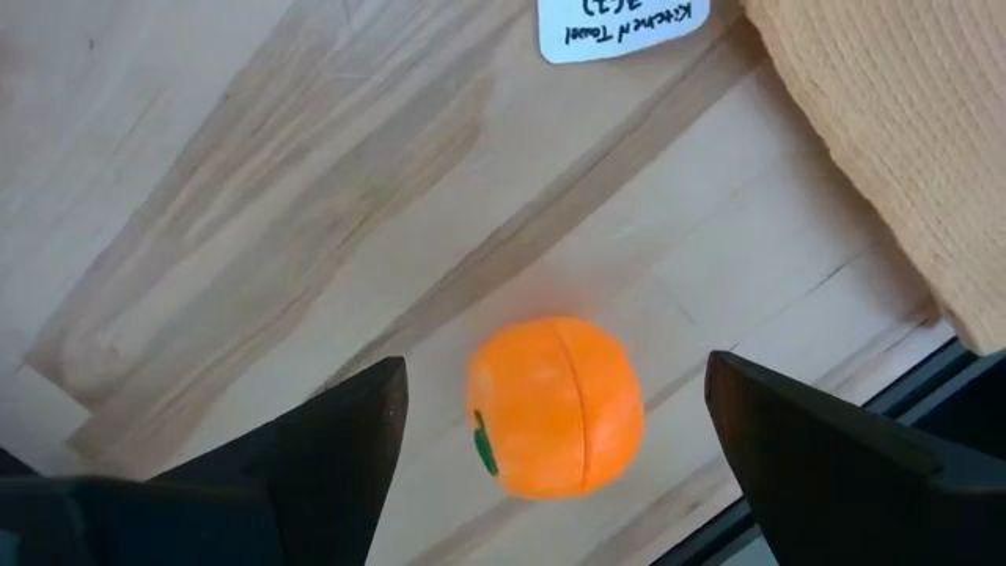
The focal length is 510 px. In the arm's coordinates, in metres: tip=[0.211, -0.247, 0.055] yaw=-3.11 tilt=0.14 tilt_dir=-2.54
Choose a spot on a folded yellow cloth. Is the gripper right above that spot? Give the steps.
Folded yellow cloth: pixel (887, 150)
Where the gripper would land: (526, 315)
Error right in the image: about 0.110 m
Error up in the image: about 0.047 m
Image right, in the arm's axes = (cos(yaw), sin(yaw)) = (cos(-3.11), sin(-3.11)) = (-1.000, -0.032)
Image up, in the arm's axes = (-sin(yaw), cos(yaw)) = (0.032, -1.000)
Move = error right * image right + error up * image up = 0.110 * (-1.000, -0.032) + 0.047 * (0.032, -1.000) = (-0.108, -0.051) m
Target = tip + move = (0.211, -0.247) + (-0.108, -0.051) = (0.103, -0.298) m
Length of the move = sqrt((-0.108)^2 + (-0.051)^2) = 0.119 m
Lined up (within 0.02 m)? 0.119 >= 0.02, so no
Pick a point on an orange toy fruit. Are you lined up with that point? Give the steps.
Orange toy fruit: pixel (554, 407)
Where the gripper would land: (526, 315)
Error right in the image: about 0.003 m
Error up in the image: about -0.018 m
Image right, in the arm's axes = (cos(yaw), sin(yaw)) = (cos(-3.11), sin(-3.11)) = (-1.000, -0.032)
Image up, in the arm's axes = (-sin(yaw), cos(yaw)) = (0.032, -1.000)
Move = error right * image right + error up * image up = 0.003 * (-1.000, -0.032) + (-0.018) * (0.032, -1.000) = (-0.004, 0.018) m
Target = tip + move = (0.211, -0.247) + (-0.004, 0.018) = (0.207, -0.229) m
Length of the move = sqrt((-0.004)^2 + 0.018^2) = 0.018 m
Lined up (within 0.02 m)? 0.018 < 0.02, so yes
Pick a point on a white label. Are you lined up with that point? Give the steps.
White label: pixel (623, 25)
Where the gripper would land: (526, 315)
Error right in the image: about 0.032 m
Error up in the image: about 0.082 m
Image right, in the arm's axes = (cos(yaw), sin(yaw)) = (cos(-3.11), sin(-3.11)) = (-1.000, -0.032)
Image up, in the arm's axes = (-sin(yaw), cos(yaw)) = (0.032, -1.000)
Move = error right * image right + error up * image up = 0.032 * (-1.000, -0.032) + 0.082 * (0.032, -1.000) = (-0.029, -0.083) m
Target = tip + move = (0.211, -0.247) + (-0.029, -0.083) = (0.182, -0.330) m
Length of the move = sqrt((-0.029)^2 + (-0.083)^2) = 0.088 m
Lined up (within 0.02 m)? 0.088 >= 0.02, so no
